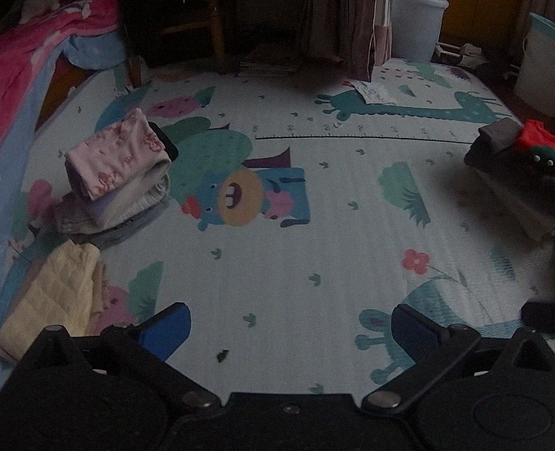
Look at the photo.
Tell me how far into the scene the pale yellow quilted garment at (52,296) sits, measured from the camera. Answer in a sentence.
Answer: By my estimate, the pale yellow quilted garment at (52,296) is 45.3 cm from the camera.
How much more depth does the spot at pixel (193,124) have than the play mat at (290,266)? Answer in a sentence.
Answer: The camera's distance to the spot at pixel (193,124) is greater than its distance to the play mat at (290,266) by 32.3 cm.
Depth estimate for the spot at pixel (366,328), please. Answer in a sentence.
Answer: Seen from the camera, the spot at pixel (366,328) lies at a depth of 47.9 cm.
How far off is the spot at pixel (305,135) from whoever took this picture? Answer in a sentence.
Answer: From the viewpoint of this photo, the spot at pixel (305,135) is 81.7 cm away.
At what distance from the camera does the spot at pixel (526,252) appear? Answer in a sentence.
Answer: The spot at pixel (526,252) lies at roughly 54.7 cm from the camera.
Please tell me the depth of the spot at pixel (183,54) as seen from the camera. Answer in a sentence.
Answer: Relative to the camera, the spot at pixel (183,54) sits at a depth of 124.1 cm.
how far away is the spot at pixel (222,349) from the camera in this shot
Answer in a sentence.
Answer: The spot at pixel (222,349) lies at roughly 46.8 cm from the camera.
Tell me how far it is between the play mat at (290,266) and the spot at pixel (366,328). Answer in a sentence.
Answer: The Euclidean distance from the play mat at (290,266) to the spot at pixel (366,328) measures 17.5 cm.
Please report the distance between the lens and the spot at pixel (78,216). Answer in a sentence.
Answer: From the viewpoint of this photo, the spot at pixel (78,216) is 51.4 cm away.
